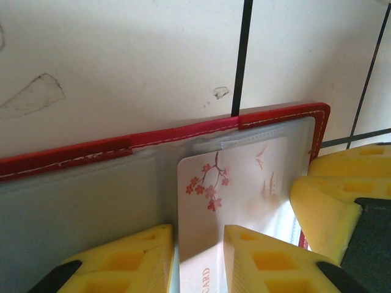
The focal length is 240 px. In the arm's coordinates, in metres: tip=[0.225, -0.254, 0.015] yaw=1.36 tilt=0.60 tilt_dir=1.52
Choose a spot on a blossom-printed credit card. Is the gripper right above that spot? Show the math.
Blossom-printed credit card: at (244, 177)
Spot straight below the gripper: (198, 236)
Offset right in the image ≈ 0.022 m
Offset up in the image ≈ 0.019 m
Image right, in the arm's axes = (cos(yaw), sin(yaw)) = (cos(1.36), sin(1.36)) = (0.209, 0.978)
Image up, in the arm's axes = (-sin(yaw), cos(yaw)) = (-0.978, 0.209)
Move = offset right · image right + offset up · image up = 0.022 · (0.209, 0.978) + 0.019 · (-0.978, 0.209) = (-0.014, 0.025) m
Target = tip + move = (0.225, -0.254) + (-0.014, 0.025) = (0.211, -0.229) m
Distance to move = √((-0.014)² + 0.025²) = 0.029 m
Lined up (within 0.02 m)? 0.029 ≥ 0.02, so no
